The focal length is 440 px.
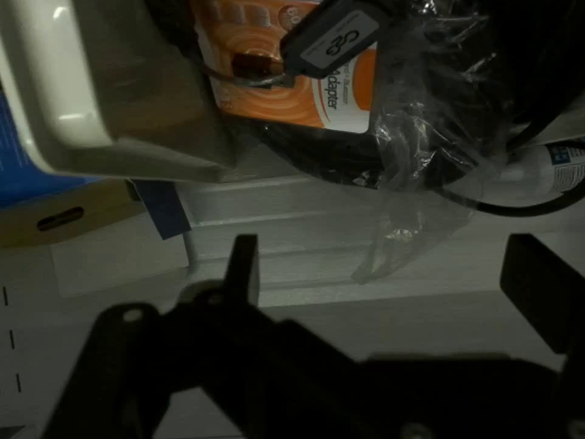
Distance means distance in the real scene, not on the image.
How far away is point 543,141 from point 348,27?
109 mm

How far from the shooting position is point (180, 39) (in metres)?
0.17

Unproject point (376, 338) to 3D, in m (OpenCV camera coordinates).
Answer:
(0.067, 0.095, 0.357)

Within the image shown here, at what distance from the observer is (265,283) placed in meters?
0.36

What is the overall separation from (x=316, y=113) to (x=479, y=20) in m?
0.09

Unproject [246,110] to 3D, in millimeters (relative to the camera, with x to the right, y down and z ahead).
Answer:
(-26, -63, 255)

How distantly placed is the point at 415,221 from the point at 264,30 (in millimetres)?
132

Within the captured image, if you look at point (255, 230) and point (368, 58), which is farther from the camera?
point (255, 230)

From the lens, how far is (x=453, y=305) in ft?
1.13

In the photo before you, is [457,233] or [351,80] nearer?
[351,80]

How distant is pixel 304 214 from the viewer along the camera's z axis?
0.35 m

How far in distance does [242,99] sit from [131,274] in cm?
19.6

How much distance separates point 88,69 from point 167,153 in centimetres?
7.4

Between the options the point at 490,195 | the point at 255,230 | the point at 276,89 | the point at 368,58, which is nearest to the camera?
the point at 368,58

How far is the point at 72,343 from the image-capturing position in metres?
0.39

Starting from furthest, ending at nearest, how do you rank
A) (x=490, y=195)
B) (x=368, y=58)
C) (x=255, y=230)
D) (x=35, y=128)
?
(x=255, y=230), (x=490, y=195), (x=368, y=58), (x=35, y=128)

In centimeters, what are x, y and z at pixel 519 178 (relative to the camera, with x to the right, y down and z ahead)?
(14.4, -2.6, 28.1)

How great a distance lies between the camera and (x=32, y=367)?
15.50 inches

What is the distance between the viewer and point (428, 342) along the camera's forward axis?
1.157 ft

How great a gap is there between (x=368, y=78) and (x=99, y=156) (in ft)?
0.43

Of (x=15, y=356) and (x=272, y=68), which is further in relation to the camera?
(x=15, y=356)

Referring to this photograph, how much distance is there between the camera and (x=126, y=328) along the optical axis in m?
0.10

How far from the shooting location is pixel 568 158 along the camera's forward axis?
257mm
